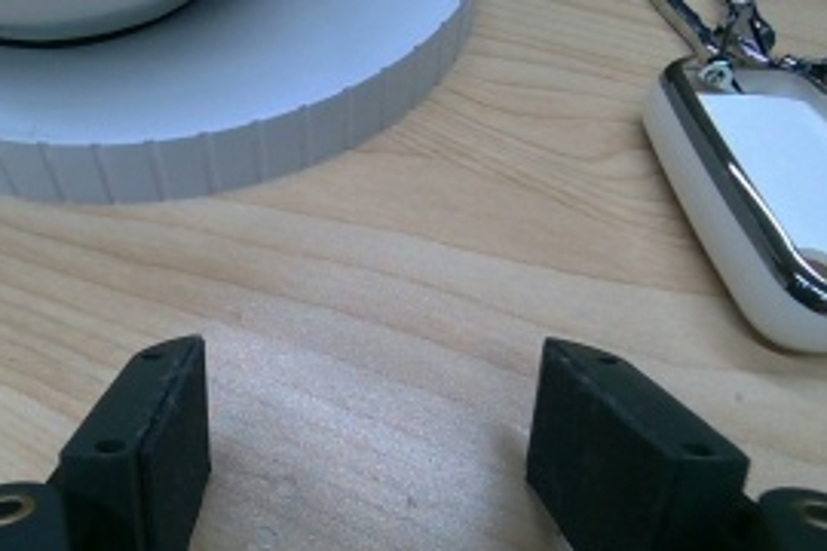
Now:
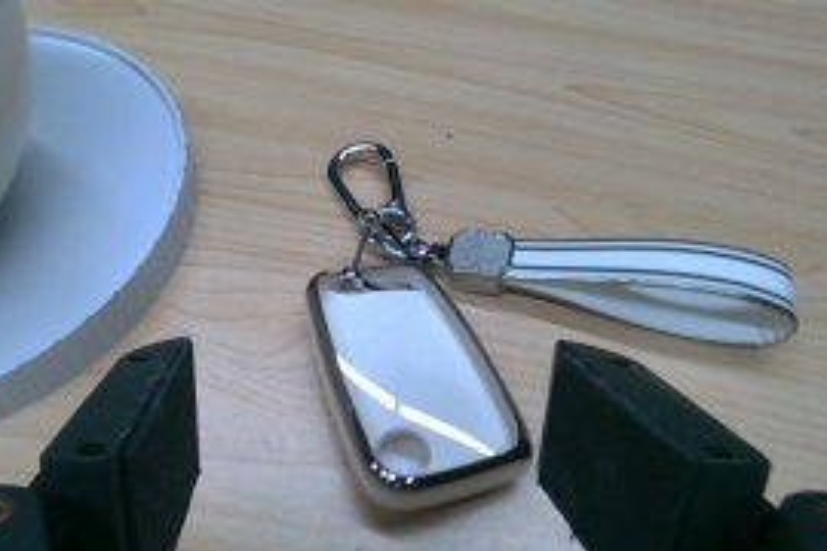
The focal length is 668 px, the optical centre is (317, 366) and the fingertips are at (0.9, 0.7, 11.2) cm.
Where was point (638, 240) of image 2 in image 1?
out of view
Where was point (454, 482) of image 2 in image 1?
out of view
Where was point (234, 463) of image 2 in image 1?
[561, 273]
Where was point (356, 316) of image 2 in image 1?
[732, 119]
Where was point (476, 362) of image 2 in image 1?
out of view
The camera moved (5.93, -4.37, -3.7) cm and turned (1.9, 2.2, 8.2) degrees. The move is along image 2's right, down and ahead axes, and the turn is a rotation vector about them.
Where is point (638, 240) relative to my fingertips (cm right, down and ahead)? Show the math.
Match in image 1: out of view, so can't triangulate
Depth by eye ≈ 17.7 cm
Right of the camera = (x - centre x) × depth / focal length = (638 - 317) × 17.7 / 668 = 8.5 cm
Down from the camera = (y - centre y) × depth / focal length = (240 - 366) × 17.7 / 668 = -3.3 cm
Offset = (right, down, depth) - fingertips = (8.5, -3.3, 17.7) - (0.9, 0.7, 11.2) = (7.6, -4.0, 6.5) cm
If I closed now, would that point be between the fingertips? no
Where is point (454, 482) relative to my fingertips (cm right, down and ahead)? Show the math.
Match in image 1: out of view, so can't triangulate
Depth by eye ≈ 14.7 cm
Right of the camera = (x - centre x) × depth / focal length = (454 - 317) × 14.7 / 668 = 3.0 cm
Down from the camera = (y - centre y) × depth / focal length = (482 - 366) × 14.7 / 668 = 2.6 cm
Offset = (right, down, depth) - fingertips = (3.0, 2.6, 14.7) - (0.9, 0.7, 11.2) = (2.1, 1.9, 3.5) cm
If I closed now, would that point be between the fingertips? no
